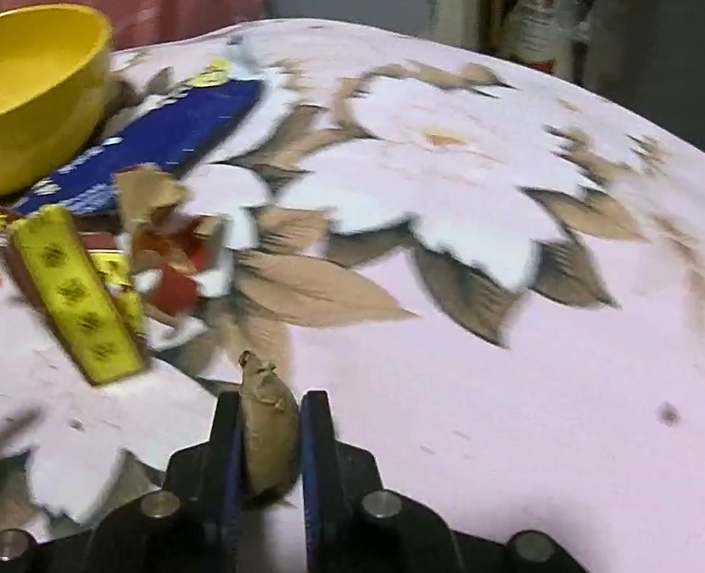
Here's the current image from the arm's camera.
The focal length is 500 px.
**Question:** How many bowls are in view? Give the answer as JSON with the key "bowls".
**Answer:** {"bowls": 1}

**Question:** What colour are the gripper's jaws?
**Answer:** The gripper's jaws are black.

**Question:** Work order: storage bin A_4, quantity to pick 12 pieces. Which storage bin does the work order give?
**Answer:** The work order gives storage bin A_4.

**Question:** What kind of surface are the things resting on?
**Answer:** A table with a floral cover

**Question:** Is distance camera to the table at 559,340 smaller than 7.3 centimeters? (Y/N)
**Answer:** N.

